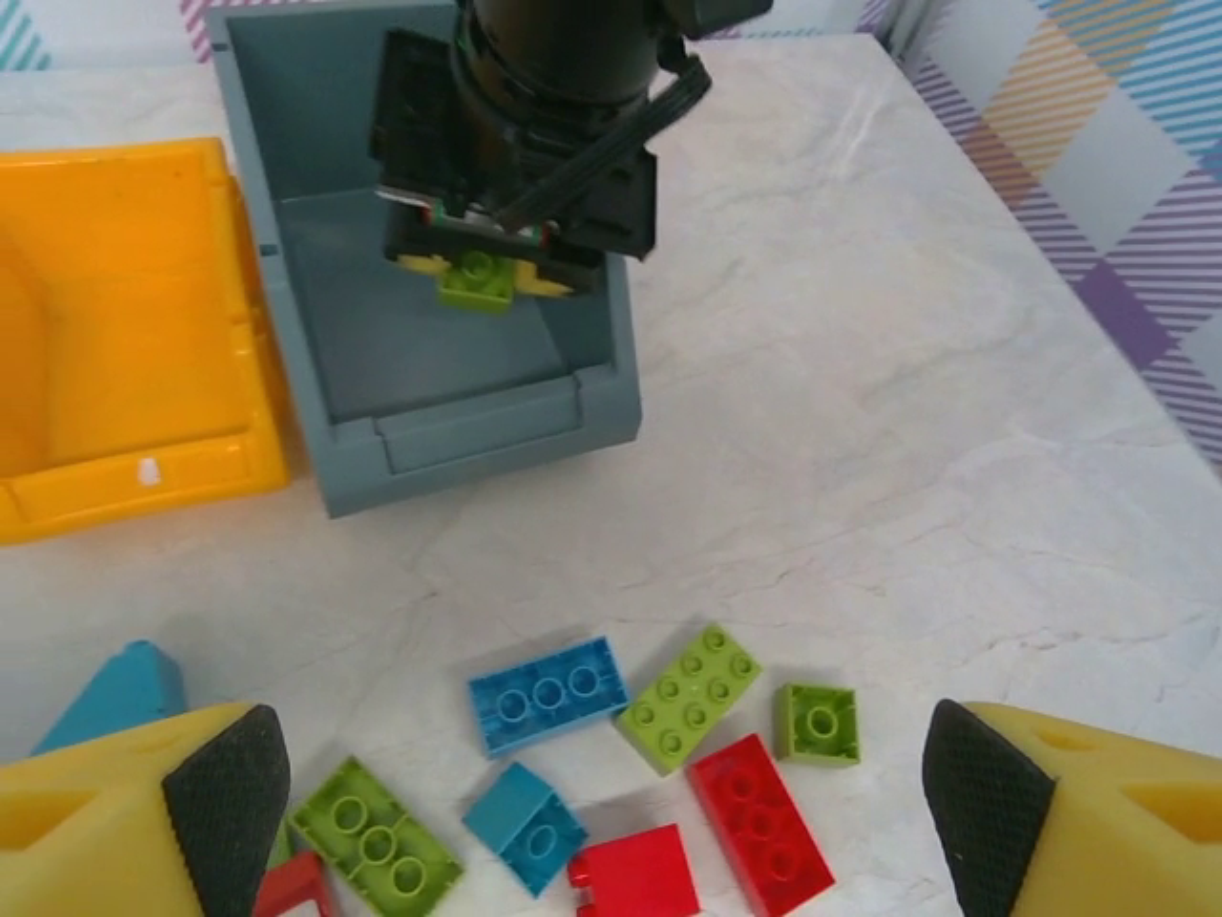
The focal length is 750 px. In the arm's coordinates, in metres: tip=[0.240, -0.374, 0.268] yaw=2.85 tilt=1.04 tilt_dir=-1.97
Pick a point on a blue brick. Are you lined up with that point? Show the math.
Blue brick: pixel (527, 702)
Going straight down, the gripper lands at: (493, 879)
Offset right in the picture ≈ 0.008 m
Offset up in the picture ≈ 0.064 m
Picture right, in the arm's axes = (cos(yaw), sin(yaw)) = (cos(2.85), sin(2.85)) = (-0.958, 0.287)
Picture up, in the arm's axes = (-sin(yaw), cos(yaw)) = (-0.287, -0.958)
Move = offset right · picture right + offset up · picture up = 0.008 · (-0.958, 0.287) + 0.064 · (-0.287, -0.958) = (-0.026, -0.059) m
Goal = tip + move = (0.240, -0.374) + (-0.026, -0.059) = (0.214, -0.433) m
Length of the move = √((-0.026)² + (-0.059)²) = 0.064 m
Lined up (within 0.02 m)? 0.064 ≥ 0.02, so no
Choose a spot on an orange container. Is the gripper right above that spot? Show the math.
Orange container: pixel (142, 386)
Going straight down, the gripper lands at: (493, 879)
Offset right in the picture ≈ -0.196 m
Offset up in the picture ≈ 0.220 m
Picture right, in the arm's axes = (cos(yaw), sin(yaw)) = (cos(2.85), sin(2.85)) = (-0.958, 0.287)
Picture up, in the arm's axes = (-sin(yaw), cos(yaw)) = (-0.287, -0.958)
Move = offset right · picture right + offset up · picture up = -0.196 · (-0.958, 0.287) + 0.220 · (-0.287, -0.958) = (0.125, -0.267) m
Goal = tip + move = (0.240, -0.374) + (0.125, -0.267) = (0.365, -0.641) m
Length of the move = √(0.125² + (-0.267)²) = 0.295 m
Lined up (within 0.02 m)? 0.295 ≥ 0.02, so no
